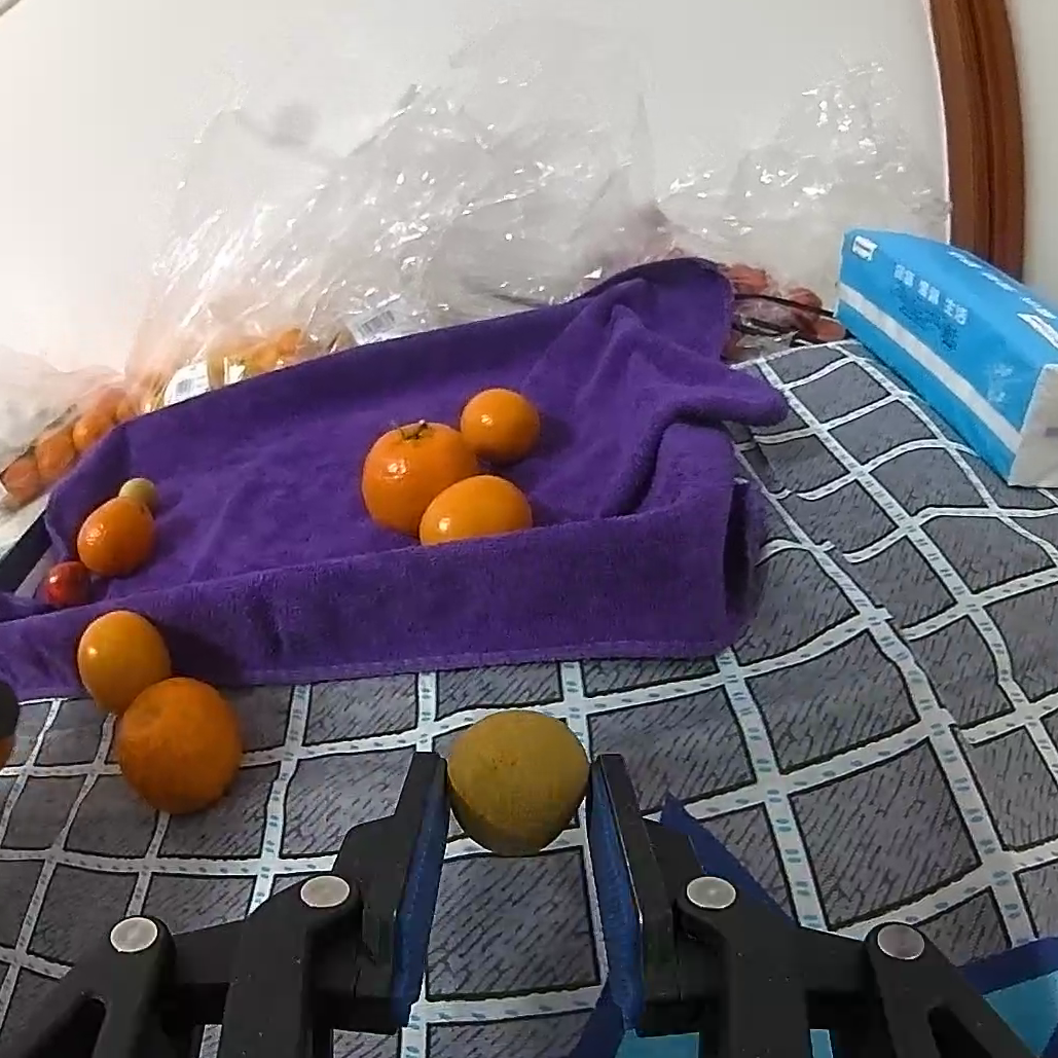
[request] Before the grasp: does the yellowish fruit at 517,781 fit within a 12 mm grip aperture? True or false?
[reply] false
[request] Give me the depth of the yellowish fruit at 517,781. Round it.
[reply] 10 cm
